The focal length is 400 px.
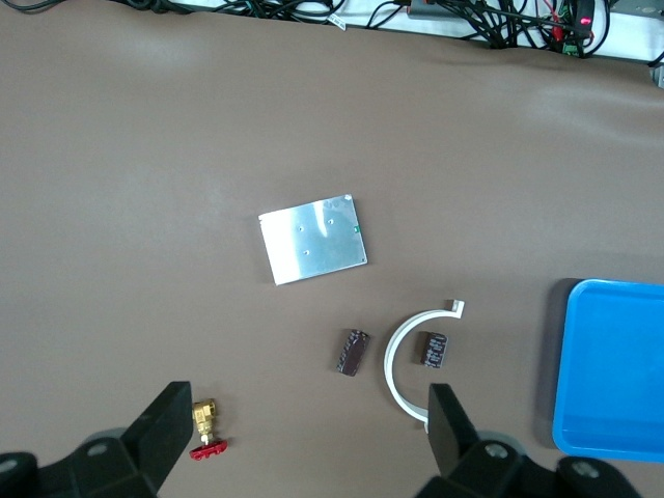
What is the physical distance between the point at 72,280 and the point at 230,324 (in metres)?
0.235

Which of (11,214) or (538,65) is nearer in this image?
(11,214)

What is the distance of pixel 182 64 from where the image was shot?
22.63 inches

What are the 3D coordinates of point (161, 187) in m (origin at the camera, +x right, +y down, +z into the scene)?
(-0.251, -0.095, 0.577)

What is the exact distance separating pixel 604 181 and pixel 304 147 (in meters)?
0.461

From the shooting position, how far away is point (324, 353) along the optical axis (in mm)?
595

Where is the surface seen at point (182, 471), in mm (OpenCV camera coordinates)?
(-226, 322, 588)

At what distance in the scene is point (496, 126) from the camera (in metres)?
0.602

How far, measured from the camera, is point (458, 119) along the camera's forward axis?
0.599 metres

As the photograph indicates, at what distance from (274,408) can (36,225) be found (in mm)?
431

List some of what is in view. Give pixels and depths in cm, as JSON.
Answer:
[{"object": "electrolytic capacitor", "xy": [433, 350], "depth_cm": 57.4}, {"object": "white curved bracket", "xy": [388, 363], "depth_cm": 57.6}]

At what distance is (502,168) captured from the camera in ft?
1.981

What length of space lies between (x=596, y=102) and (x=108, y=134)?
2.388 ft

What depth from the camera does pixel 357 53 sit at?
589 millimetres

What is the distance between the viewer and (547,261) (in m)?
0.609

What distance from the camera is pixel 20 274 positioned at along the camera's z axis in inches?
22.41
